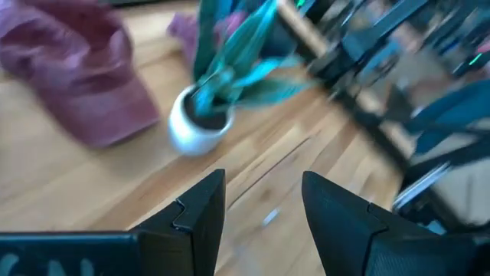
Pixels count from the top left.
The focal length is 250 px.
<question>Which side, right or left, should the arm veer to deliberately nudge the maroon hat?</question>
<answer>left</answer>
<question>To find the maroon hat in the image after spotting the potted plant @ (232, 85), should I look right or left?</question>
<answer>left</answer>
